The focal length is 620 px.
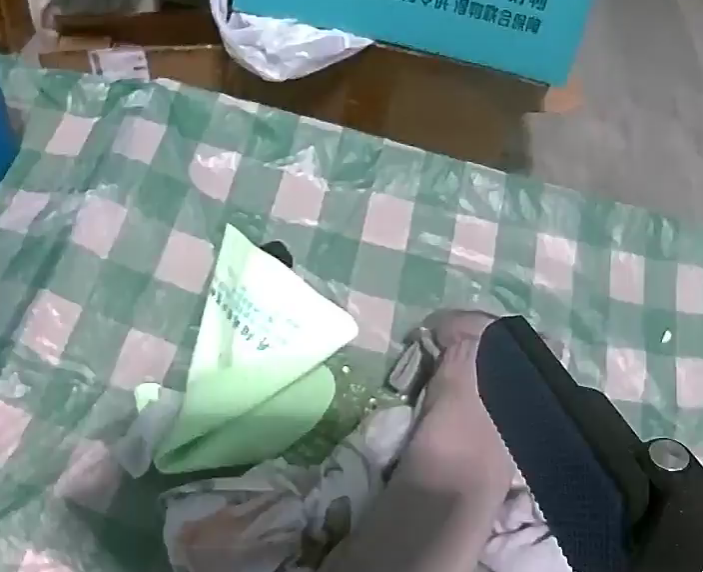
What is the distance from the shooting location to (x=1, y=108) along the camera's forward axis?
0.335 metres

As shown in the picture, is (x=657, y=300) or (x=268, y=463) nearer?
(x=268, y=463)

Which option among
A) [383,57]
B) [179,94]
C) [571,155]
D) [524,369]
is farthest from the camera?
[571,155]

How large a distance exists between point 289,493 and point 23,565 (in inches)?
5.41

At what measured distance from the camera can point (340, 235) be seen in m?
0.392

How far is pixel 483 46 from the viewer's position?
0.557 m

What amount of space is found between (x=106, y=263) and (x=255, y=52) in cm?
30.7

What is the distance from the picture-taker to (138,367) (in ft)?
1.058

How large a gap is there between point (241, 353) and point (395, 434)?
0.284 feet

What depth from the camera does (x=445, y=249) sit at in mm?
400

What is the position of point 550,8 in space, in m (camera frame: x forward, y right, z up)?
(0.528, 0.202, 0.250)

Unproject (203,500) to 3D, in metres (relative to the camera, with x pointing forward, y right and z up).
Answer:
(0.262, -0.062, -0.099)

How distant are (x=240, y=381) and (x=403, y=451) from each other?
8.6 centimetres

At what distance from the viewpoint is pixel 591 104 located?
1.072 m

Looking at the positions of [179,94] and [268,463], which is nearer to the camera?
[268,463]

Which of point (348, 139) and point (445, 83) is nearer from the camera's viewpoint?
point (348, 139)

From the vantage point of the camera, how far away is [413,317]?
1.246ft

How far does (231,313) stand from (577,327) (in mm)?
228

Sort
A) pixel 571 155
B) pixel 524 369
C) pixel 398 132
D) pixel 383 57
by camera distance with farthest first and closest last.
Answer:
1. pixel 571 155
2. pixel 398 132
3. pixel 383 57
4. pixel 524 369

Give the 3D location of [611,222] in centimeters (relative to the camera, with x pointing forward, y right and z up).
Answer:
(41.7, 18.9, 3.6)

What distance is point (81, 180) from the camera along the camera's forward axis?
356mm

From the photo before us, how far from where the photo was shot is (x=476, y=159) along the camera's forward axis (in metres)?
0.734

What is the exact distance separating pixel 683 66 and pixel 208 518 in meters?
1.382
